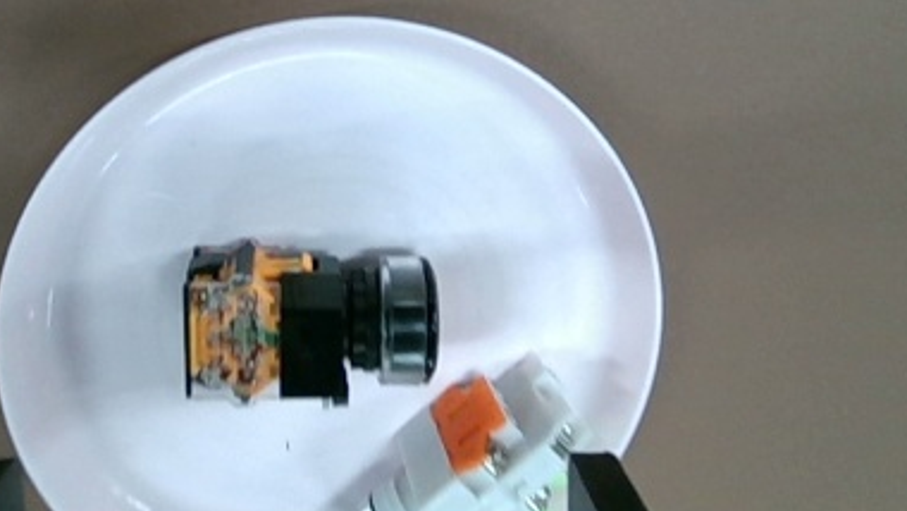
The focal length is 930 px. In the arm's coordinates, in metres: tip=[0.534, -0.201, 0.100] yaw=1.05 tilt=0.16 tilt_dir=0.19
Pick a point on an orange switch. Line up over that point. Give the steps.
Orange switch: pixel (304, 325)
Going straight down, the gripper lands at: (277, 283)
Gap right in the picture ≈ 0.007 m
Gap up in the picture ≈ -0.011 m
Picture right, in the arm's axes = (cos(yaw), sin(yaw)) = (cos(1.05), sin(1.05)) = (0.498, 0.867)
Picture up, in the arm's axes = (-sin(yaw), cos(yaw)) = (-0.867, 0.498)
Move = gap right × picture right + gap up × picture up = 0.007 × (0.498, 0.867) + (-0.011) × (-0.867, 0.498) = (0.013, 0.001) m
Target = tip + move = (0.534, -0.201) + (0.013, 0.001) = (0.547, -0.200) m
Distance to move = √(0.013² + 0.001²) = 0.013 m
Already lined up (within 0.02 m)? 0.013 < 0.02, so yes
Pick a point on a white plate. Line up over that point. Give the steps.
White plate: pixel (304, 120)
Going straight down, the gripper lands at: (277, 283)
Gap right in the picture ≈ 0.009 m
Gap up in the picture ≈ 0.040 m
Picture right, in the arm's axes = (cos(yaw), sin(yaw)) = (cos(1.05), sin(1.05)) = (0.498, 0.867)
Picture up, in the arm's axes = (-sin(yaw), cos(yaw)) = (-0.867, 0.498)
Move = gap right × picture right + gap up × picture up = 0.009 × (0.498, 0.867) + 0.040 × (-0.867, 0.498) = (-0.030, 0.028) m
Target = tip + move = (0.534, -0.201) + (-0.030, 0.028) = (0.504, -0.173) m
Distance to move = √((-0.030)² + 0.028²) = 0.041 m
Already lined up (within 0.02 m)? 0.041 ≥ 0.02, so no
